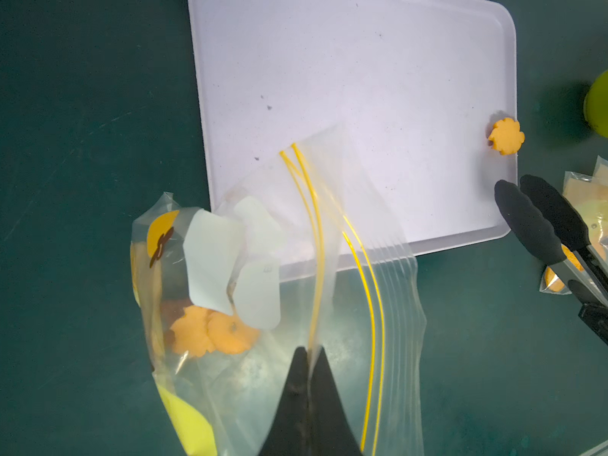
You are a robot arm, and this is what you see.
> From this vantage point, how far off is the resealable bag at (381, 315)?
~29 centimeters
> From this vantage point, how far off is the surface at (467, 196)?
~31 centimeters
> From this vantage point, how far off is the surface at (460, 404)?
~34 centimeters
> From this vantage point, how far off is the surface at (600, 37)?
~38 centimeters
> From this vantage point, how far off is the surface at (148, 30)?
~20 centimeters
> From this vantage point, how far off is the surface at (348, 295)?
~27 centimeters
